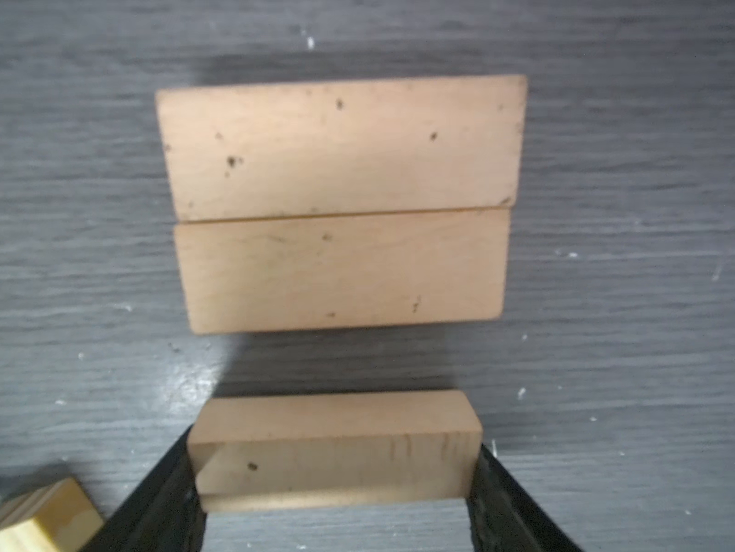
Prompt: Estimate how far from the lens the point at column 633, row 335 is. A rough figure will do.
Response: ~9 cm.

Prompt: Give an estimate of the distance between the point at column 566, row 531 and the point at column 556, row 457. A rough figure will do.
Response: ~3 cm.

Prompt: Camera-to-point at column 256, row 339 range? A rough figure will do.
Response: ~9 cm.

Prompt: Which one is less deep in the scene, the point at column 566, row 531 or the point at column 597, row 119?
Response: The point at column 597, row 119.

